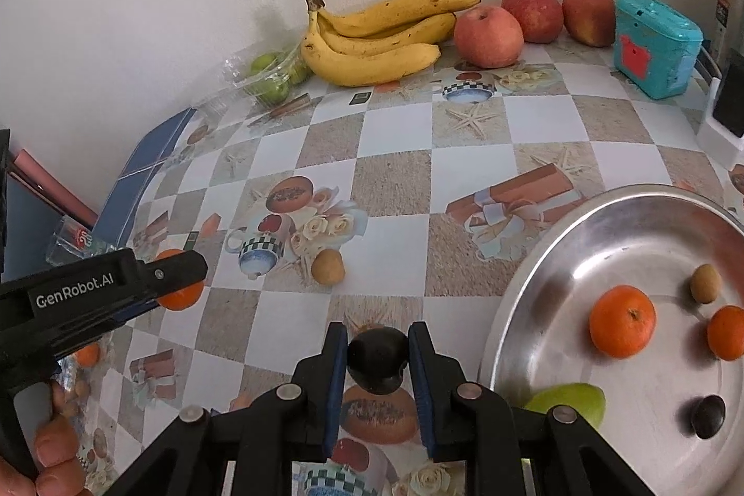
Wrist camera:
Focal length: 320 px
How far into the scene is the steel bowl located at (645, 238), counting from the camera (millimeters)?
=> 150
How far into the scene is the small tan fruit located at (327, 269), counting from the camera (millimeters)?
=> 212
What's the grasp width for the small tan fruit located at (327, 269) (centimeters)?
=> 2.3
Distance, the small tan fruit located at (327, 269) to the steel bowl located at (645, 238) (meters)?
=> 0.215
